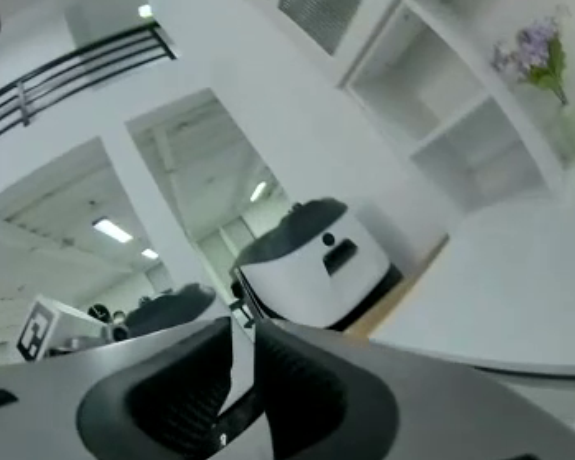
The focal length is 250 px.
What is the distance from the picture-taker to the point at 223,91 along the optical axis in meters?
1.781

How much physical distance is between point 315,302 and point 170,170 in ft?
9.410

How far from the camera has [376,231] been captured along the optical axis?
131.6cm

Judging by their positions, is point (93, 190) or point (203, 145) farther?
point (203, 145)

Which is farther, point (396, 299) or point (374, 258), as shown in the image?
point (374, 258)

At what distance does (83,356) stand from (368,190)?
4.122ft

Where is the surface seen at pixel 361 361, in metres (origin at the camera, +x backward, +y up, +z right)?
(-0.078, -0.043, 0.025)

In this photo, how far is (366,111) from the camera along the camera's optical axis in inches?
25.30

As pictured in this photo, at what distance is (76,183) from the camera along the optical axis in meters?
2.133

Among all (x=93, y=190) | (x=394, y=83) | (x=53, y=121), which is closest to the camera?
(x=394, y=83)

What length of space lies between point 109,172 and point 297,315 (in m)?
2.732

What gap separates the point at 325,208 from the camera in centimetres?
105.4

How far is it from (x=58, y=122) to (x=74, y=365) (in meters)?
2.390

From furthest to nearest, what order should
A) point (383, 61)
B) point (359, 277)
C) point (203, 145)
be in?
point (203, 145), point (359, 277), point (383, 61)

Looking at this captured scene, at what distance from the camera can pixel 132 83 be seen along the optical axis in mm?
1660

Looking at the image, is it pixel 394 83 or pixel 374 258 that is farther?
pixel 374 258

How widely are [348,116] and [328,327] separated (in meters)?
0.873

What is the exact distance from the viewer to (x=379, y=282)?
40.63 inches

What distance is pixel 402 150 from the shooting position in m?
0.634

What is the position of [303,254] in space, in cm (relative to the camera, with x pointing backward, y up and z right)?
(-93.9, -9.3, 6.2)

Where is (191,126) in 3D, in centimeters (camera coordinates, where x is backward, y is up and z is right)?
(-259.4, 121.9, -110.2)

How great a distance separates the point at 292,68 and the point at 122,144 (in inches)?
54.53

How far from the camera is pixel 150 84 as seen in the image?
1.720 meters
